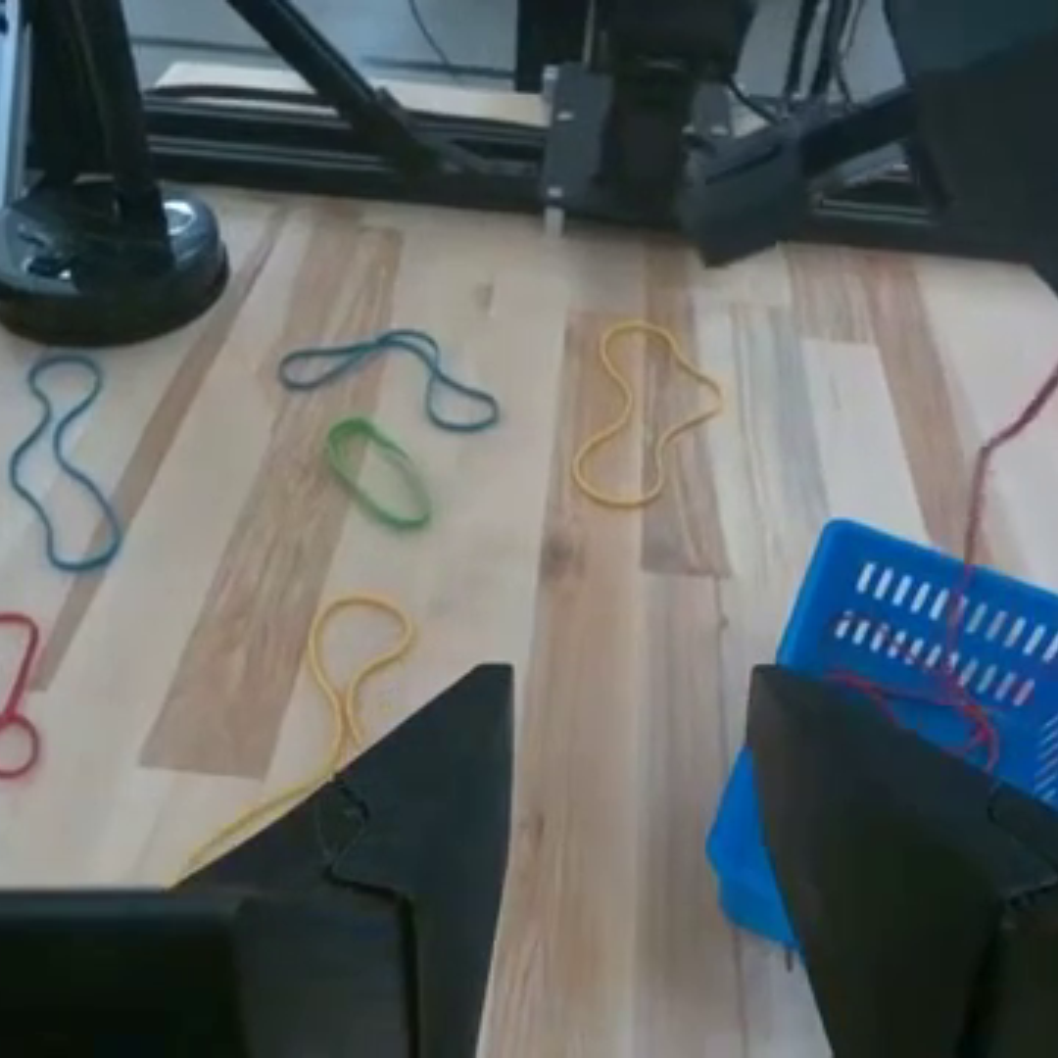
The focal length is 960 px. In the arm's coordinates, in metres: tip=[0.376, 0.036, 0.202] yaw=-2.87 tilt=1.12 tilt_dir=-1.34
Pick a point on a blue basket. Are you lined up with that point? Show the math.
Blue basket: pixel (871, 615)
Going straight down, the gripper lands: below the picture
Gap right in the picture ~ 0.134 m
Gap up in the picture ~ 0.172 m
Picture right, in the arm's axes = (cos(yaw), sin(yaw)) = (cos(-2.87), sin(-2.87)) = (-0.963, -0.268)
Picture up, in the arm's axes = (-sin(yaw), cos(yaw)) = (0.268, -0.963)
Move = gap right * picture right + gap up * picture up = 0.134 * (-0.963, -0.268) + 0.172 * (0.268, -0.963) = (-0.083, -0.202) m
New position = tip + move = (0.376, 0.036) + (-0.083, -0.202) = (0.293, -0.166) m
Distance to move = sqrt((-0.083)**2 + (-0.202)**2) = 0.218 m
Lined up (within 0.02 m)? 0.218 >= 0.02, so no
